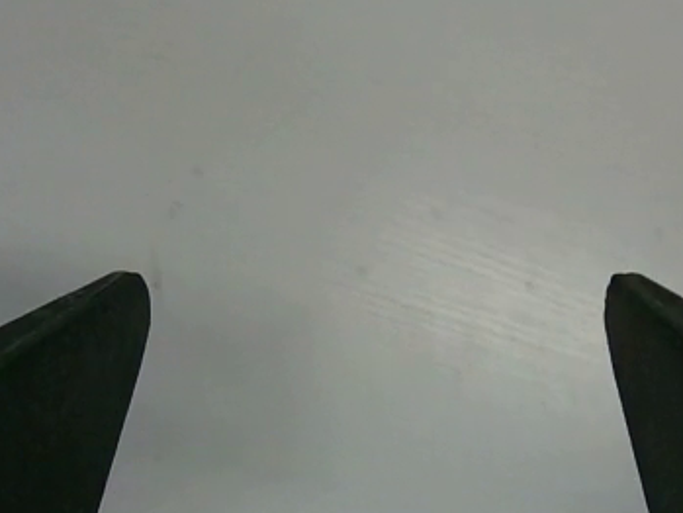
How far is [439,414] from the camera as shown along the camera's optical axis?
0.37 m

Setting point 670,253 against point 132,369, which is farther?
point 670,253

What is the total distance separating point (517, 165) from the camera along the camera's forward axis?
38.6cm

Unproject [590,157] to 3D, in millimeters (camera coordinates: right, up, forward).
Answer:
(130, 52, 390)

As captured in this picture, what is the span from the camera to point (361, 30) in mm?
383

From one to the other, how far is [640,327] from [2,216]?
0.31 meters

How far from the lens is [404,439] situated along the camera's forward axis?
37.0 centimetres

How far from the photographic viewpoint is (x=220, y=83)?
0.37 m

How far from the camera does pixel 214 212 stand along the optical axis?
0.37 m

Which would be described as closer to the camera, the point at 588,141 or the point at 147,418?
the point at 147,418

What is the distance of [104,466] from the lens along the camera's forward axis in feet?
0.44

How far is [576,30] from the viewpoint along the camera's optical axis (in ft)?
1.29

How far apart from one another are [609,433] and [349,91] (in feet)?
0.71

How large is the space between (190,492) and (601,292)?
22.1 cm

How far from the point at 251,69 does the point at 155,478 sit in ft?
0.64

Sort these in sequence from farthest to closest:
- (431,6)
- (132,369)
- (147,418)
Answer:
1. (431,6)
2. (147,418)
3. (132,369)

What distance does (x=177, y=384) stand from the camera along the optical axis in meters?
0.36

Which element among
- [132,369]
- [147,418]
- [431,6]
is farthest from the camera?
[431,6]

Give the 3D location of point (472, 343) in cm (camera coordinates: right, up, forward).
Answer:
(6.5, -4.3, 37.7)

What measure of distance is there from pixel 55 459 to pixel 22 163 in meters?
0.28

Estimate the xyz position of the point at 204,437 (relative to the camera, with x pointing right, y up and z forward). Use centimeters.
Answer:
(-6.2, -8.2, 36.2)

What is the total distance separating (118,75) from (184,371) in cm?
14.3
